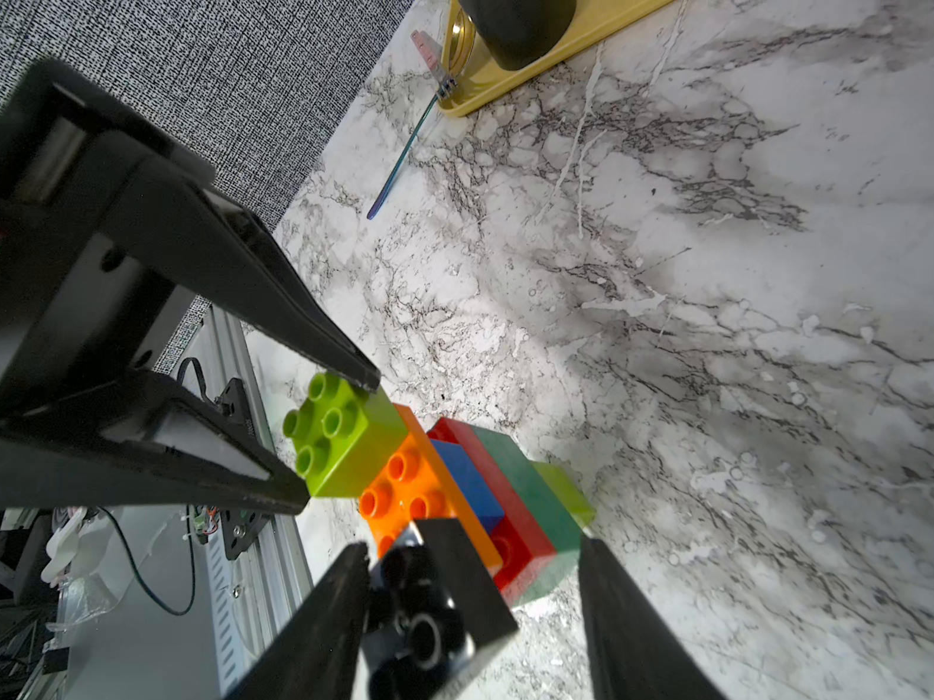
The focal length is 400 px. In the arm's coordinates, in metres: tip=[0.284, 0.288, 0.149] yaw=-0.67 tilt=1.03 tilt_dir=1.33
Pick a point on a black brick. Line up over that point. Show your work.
Black brick: pixel (438, 613)
Where the gripper would land: (472, 569)
Offset right in the picture: about -0.003 m
Offset up in the picture: about -0.007 m
Picture right, in the arm's axes = (cos(yaw), sin(yaw)) = (cos(-0.67), sin(-0.67)) = (0.784, -0.621)
Picture up, in the arm's axes = (-sin(yaw), cos(yaw)) = (0.621, 0.784)
Move = offset right * picture right + offset up * picture up = -0.003 * (0.784, -0.621) + (-0.007) * (0.621, 0.784) = (-0.007, -0.004) m
Target = tip + move = (0.284, 0.288) + (-0.007, -0.004) = (0.277, 0.284) m
Length of the move = sqrt((-0.007)^2 + (-0.004)^2) = 0.008 m
Lined up before moving (within 0.02 m)? 0.008 < 0.02, so yes
